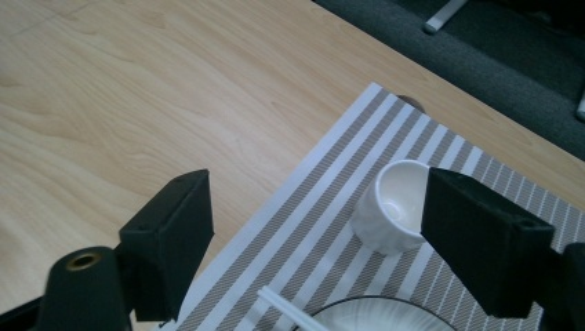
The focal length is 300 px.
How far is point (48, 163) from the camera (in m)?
0.27
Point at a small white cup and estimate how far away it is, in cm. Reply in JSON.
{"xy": [387, 217], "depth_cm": 21.6}
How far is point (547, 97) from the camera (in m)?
1.33
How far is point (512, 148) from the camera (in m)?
0.35
